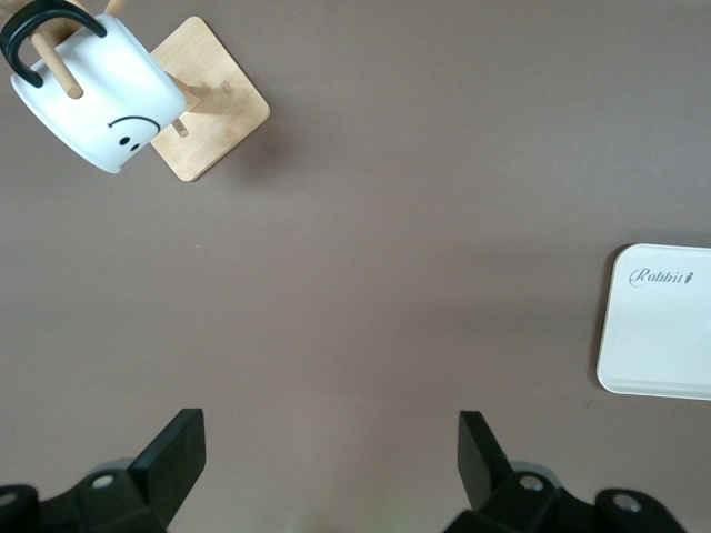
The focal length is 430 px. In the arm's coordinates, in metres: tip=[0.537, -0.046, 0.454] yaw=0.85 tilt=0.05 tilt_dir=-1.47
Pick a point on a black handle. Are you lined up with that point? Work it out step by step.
Black handle: pixel (20, 22)
Going straight down, the gripper lands at: (363, 273)
Offset right in the image ≈ -0.209 m
Offset up in the image ≈ 0.212 m
Image right, in the arm's axes = (cos(yaw), sin(yaw)) = (cos(0.85), sin(0.85)) = (0.660, 0.751)
Image up, in the arm's axes = (-sin(yaw), cos(yaw)) = (-0.751, 0.660)
Move = offset right × image right + offset up × image up = -0.209 × (0.660, 0.751) + 0.212 × (-0.751, 0.660) = (-0.297, -0.017) m
New position = tip + move = (0.537, -0.046) + (-0.297, -0.017) = (0.240, -0.063) m
Length of the move = √((-0.297)² + (-0.017)²) = 0.297 m
Lined up (within 0.02 m)? 0.297 ≥ 0.02, so no
